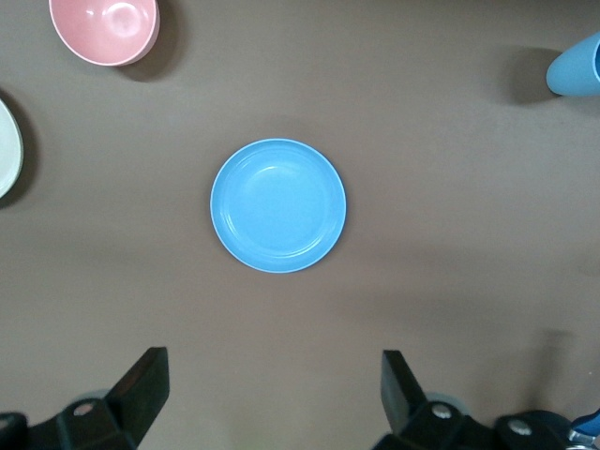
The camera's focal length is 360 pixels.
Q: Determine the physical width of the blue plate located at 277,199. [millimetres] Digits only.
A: 199
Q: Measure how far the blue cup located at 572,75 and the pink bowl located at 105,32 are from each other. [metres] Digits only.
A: 0.623
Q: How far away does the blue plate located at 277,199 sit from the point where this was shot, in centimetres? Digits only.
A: 54.7
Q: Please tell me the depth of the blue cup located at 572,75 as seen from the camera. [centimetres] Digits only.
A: 45.5
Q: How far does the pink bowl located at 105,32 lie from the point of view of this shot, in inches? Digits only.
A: 19.7
